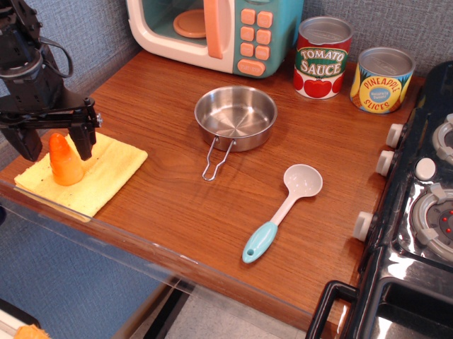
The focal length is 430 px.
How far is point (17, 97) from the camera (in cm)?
36.9
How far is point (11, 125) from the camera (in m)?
0.397
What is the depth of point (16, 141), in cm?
40.7
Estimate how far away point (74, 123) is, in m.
0.388
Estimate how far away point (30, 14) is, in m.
0.348
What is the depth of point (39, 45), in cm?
37.1
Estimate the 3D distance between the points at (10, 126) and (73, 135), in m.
0.058
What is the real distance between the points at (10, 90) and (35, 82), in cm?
2.4
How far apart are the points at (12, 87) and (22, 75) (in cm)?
2.4
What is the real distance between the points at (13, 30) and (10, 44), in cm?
1.2
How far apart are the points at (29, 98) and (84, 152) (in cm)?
7.1
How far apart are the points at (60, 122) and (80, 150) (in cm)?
3.2
